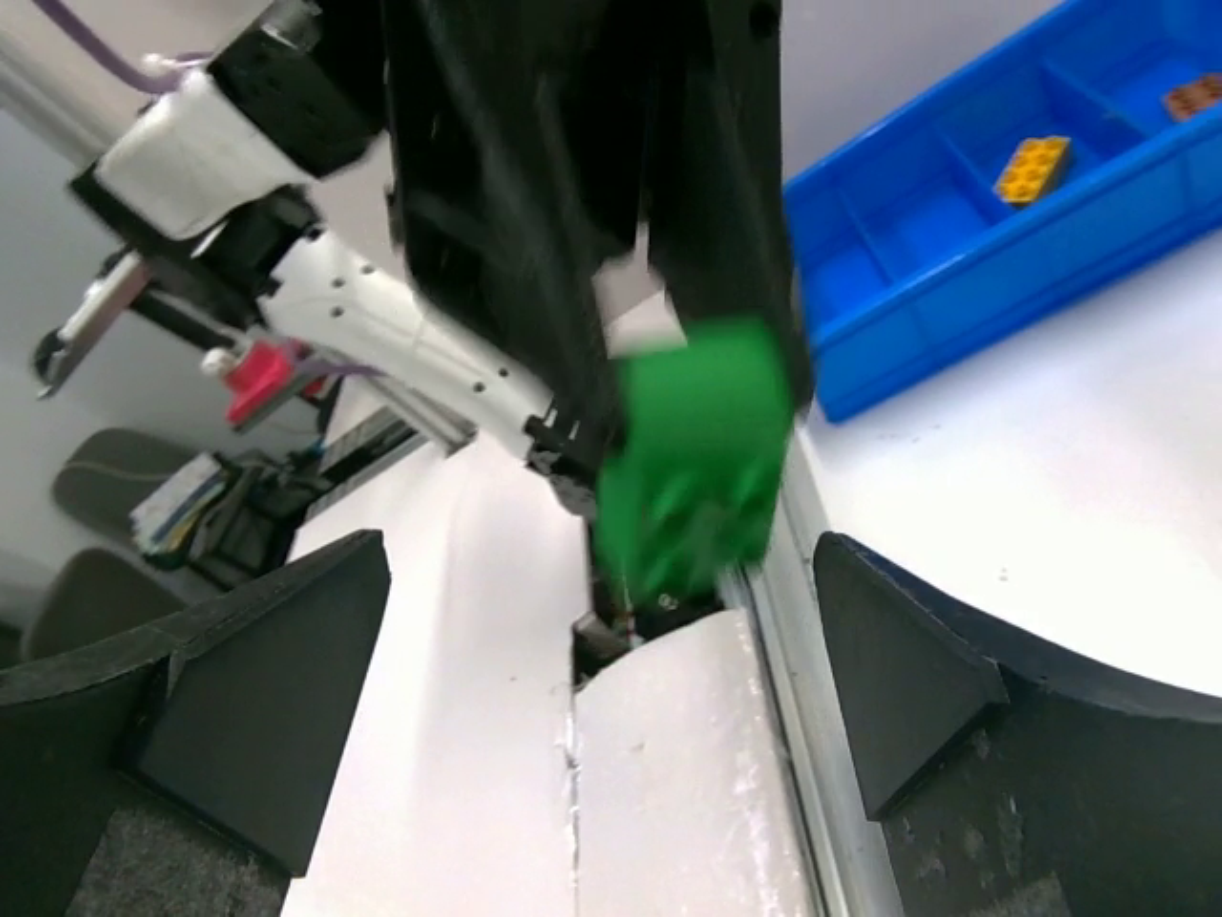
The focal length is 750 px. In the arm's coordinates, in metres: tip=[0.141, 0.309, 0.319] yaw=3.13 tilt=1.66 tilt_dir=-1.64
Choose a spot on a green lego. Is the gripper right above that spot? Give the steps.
Green lego: pixel (690, 488)
Spot straight below the gripper: (598, 549)
Offset right in the image ≈ 0.024 m
Offset up in the image ≈ 0.000 m
Image right, in the arm's axes = (cos(yaw), sin(yaw)) = (cos(3.13), sin(3.13)) = (-1.000, 0.012)
Image up, in the arm's axes = (-sin(yaw), cos(yaw)) = (-0.012, -1.000)
Move = offset right × image right + offset up × image up = 0.024 × (-1.000, 0.012) + 0.000 × (-0.012, -1.000) = (-0.024, 0.000) m
Goal = tip + move = (0.141, 0.309) + (-0.024, 0.000) = (0.117, 0.309) m
Distance to move = √((-0.024)² + 0.000²) = 0.024 m
Lined up (within 0.02 m)? 0.024 ≥ 0.02, so no
